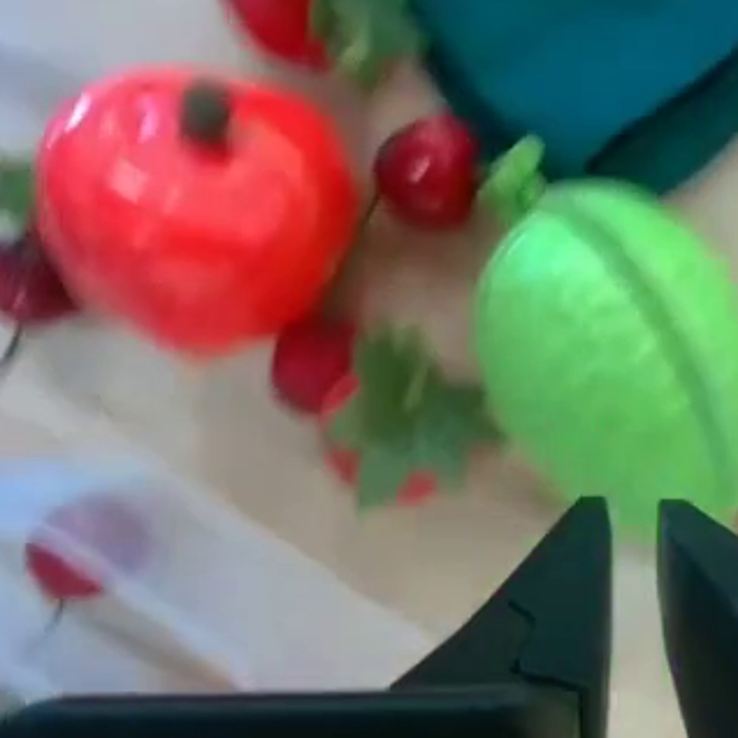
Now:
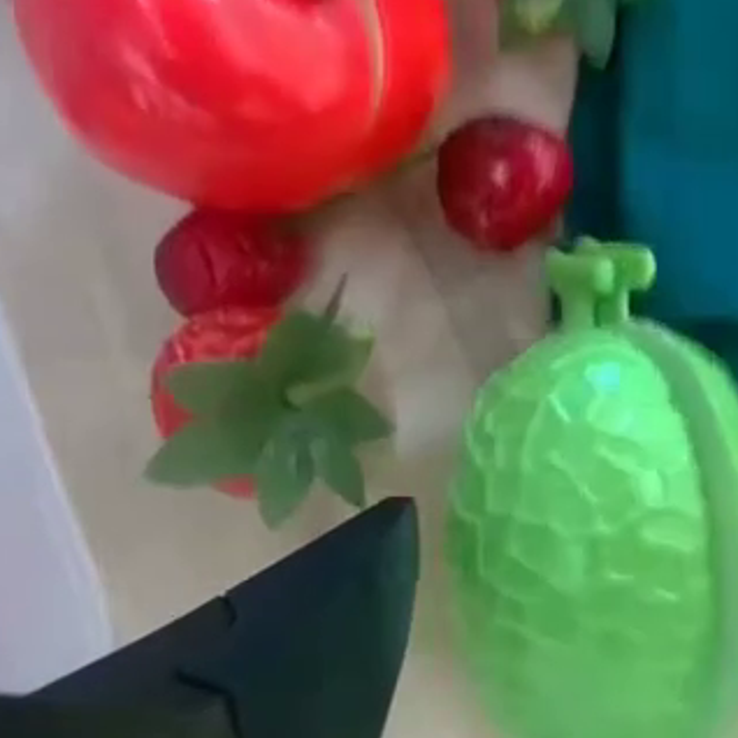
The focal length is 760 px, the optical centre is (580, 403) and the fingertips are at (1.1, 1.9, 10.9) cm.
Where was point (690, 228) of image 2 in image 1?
[552, 96]
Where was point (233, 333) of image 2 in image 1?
[345, 387]
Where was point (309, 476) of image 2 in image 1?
[459, 447]
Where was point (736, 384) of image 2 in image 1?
[641, 190]
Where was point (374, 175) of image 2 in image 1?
[347, 233]
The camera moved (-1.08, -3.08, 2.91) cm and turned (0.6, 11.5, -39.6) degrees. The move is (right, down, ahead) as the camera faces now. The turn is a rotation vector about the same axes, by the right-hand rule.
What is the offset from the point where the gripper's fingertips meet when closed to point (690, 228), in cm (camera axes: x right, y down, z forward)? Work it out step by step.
In image 1: (552, 96)
Lens distortion: small
Without the rotation = (552, 96) rotated by (-0.6, -11.5, 39.6) degrees = (610, 107)
Disparity in y = 107 - 228 = -121 px
Pixels from centre = 107 - 403 = -296 px
Depth = (focal length * move down - pixels from centre * move ahead) / disparity = (760 * (-3.08) - (-296) * 2.91) / (-121) = (-2340.8 - (-861.36)) / (-121) = -1479.44 / (-121) = 12.2 cm
Right of the camera = (x - centre x) * depth / focal length = (690 - 580) * 12.2 / 760 = 1.8 cm
Down from the camera = (y - centre y) * depth / focal length = (228 - 403) * 12.2 / 760 = -2.8 cm
From the fingertips = (right, down, depth) - fingertips = (1.8, -2.8, 12.2) - (1.1, 1.9, 10.9) = (0.7, -4.7, 1.3) cm
Is that point where the fingertips would close? no
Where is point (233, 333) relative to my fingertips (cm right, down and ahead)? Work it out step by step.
In image 1: (345, 387)
Lens distortion: small
Without the rotation = (345, 387) rotated by (-0.6, -11.5, 39.6) degrees = (247, 182)
Disparity in y = 182 - 333 = -151 px
Pixels from centre = 182 - 403 = -221 px
Depth = (focal length * move down - pixels from centre * move ahead) / disparity = (760 * (-3.08) - (-221) * 2.91) / (-151) = (-2340.8 - (-643.11)) / (-151) = -1697.69 / (-151) = 11.2 cm
Right of the camera = (x - centre x) * depth / focal length = (233 - 580) * 11.2 / 760 = -5.1 cm
Down from the camera = (y - centre y) * depth / focal length = (333 - 403) * 11.2 / 760 = -1.0 cm
From the fingertips = (right, down, depth) - fingertips = (-5.1, -1.0, 11.2) - (1.1, 1.9, 10.9) = (-6.2, -2.9, 0.3) cm
Is that point where the fingertips would close? no
